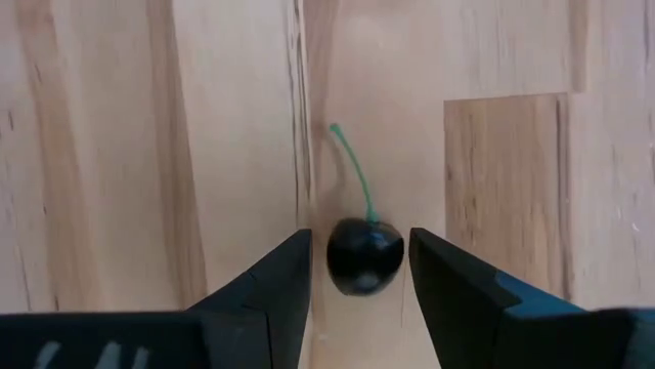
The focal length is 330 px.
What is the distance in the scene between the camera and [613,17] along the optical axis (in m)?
0.098

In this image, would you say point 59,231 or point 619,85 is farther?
point 59,231

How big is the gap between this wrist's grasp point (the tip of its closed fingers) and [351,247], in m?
0.008

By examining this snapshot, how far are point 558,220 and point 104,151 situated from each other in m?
0.156

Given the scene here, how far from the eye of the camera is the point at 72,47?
111 millimetres

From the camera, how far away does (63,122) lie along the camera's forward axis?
0.115 meters

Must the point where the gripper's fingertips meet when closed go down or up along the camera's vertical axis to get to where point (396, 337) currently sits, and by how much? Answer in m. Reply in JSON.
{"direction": "down", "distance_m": 0.035}

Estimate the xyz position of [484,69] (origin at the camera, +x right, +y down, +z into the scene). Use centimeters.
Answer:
(4.7, -3.7, 10.2)

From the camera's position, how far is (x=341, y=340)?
0.390 feet

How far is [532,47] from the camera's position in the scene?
0.100 meters

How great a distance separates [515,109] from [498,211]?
3.3cm

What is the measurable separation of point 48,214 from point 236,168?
0.075 meters

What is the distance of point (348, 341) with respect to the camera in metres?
0.119

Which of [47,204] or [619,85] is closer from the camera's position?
[619,85]

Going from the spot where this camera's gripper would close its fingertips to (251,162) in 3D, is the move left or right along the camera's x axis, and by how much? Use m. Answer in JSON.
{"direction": "left", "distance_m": 0.038}

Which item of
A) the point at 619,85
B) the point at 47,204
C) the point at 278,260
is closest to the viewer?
the point at 278,260

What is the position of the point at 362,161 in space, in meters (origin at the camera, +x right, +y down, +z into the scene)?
(0.010, -0.009, 0.109)

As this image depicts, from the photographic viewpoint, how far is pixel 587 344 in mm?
40

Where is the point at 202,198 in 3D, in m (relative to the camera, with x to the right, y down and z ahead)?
(-0.046, 0.004, 0.115)

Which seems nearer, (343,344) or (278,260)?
(278,260)

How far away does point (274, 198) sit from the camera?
0.113m

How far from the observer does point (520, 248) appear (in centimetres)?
10.9

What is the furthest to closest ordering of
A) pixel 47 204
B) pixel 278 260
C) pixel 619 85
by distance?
pixel 47 204 → pixel 619 85 → pixel 278 260

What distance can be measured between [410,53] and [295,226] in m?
0.067

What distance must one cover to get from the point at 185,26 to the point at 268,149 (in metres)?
0.048

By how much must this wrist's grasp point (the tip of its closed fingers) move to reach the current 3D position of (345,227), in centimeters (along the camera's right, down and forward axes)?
(-0.6, -0.6, -0.2)

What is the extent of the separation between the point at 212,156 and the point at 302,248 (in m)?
0.049
